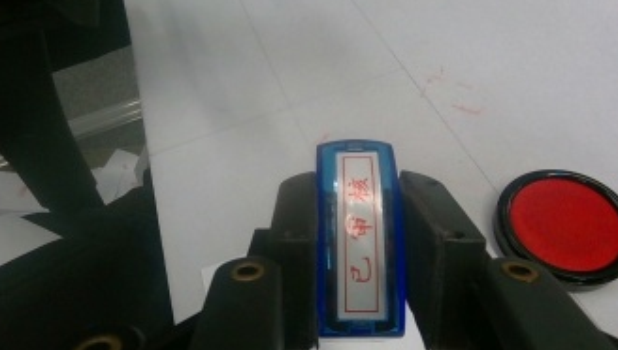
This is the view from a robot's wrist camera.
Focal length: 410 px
As the crow flies, the point at <34, 15> to the blue stamp seen at <360, 238> is 33 cm.
In this image, the depth of the blue stamp seen at <360, 238> is roughly 9 cm.
Of the point at <336, 168> and the point at <117, 143>, the more remote from the camera is the point at <117, 143>.
